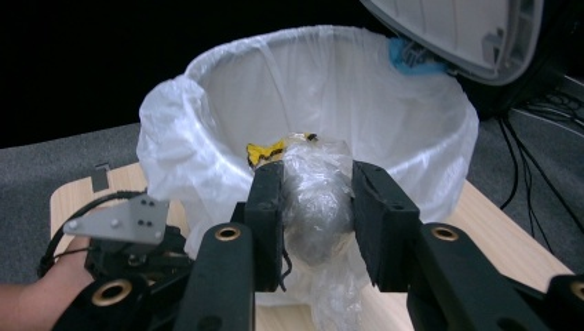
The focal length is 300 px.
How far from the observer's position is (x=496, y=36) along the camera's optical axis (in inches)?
6.89

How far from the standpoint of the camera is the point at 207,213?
0.653 feet

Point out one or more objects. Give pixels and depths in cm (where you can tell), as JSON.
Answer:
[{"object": "crumpled clear plastic wrapper", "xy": [314, 200]}, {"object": "white bin liner", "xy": [207, 104], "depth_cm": 21.7}, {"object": "raised grey lid", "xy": [446, 32], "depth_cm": 22.0}]

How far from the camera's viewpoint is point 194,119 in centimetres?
19.3

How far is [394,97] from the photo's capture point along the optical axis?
0.865ft

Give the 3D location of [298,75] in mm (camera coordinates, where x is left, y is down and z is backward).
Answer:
(-7, -93, -310)

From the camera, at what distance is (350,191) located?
10.1 cm

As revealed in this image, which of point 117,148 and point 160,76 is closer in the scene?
point 160,76

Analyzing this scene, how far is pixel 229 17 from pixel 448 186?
90.5 centimetres

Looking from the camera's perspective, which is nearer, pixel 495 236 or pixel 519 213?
pixel 495 236

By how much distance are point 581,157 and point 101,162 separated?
2.277 meters

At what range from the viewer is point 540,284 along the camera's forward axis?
38.7cm

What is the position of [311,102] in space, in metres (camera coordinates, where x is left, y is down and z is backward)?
(-0.023, -0.071, -0.342)

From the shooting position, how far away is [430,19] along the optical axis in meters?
0.226

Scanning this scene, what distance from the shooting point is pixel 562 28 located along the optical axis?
4.067ft

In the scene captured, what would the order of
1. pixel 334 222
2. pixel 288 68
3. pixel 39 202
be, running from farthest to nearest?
1. pixel 39 202
2. pixel 288 68
3. pixel 334 222

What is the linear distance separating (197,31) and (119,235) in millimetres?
842

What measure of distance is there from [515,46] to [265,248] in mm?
184
